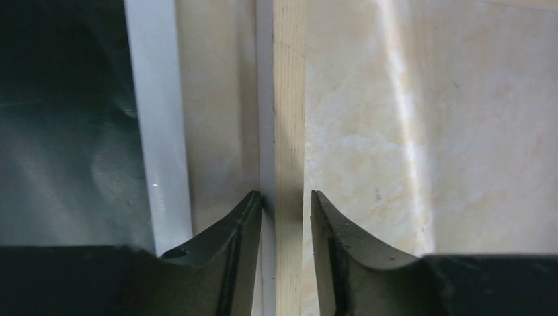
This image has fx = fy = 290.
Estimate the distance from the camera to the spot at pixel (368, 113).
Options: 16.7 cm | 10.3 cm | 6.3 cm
16.7 cm
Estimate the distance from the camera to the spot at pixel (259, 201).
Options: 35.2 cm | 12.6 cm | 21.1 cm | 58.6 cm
12.6 cm
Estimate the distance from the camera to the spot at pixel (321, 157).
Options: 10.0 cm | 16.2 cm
16.2 cm
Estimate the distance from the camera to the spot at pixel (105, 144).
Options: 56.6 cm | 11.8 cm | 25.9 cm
11.8 cm
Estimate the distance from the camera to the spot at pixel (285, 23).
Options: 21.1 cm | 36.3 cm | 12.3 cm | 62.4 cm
12.3 cm
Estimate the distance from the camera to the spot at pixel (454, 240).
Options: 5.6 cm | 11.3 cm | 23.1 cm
23.1 cm
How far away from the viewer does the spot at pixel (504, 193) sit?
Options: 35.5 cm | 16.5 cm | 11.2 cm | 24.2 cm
24.2 cm
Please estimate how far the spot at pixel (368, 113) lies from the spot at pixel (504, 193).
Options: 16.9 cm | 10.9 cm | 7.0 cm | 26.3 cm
16.9 cm
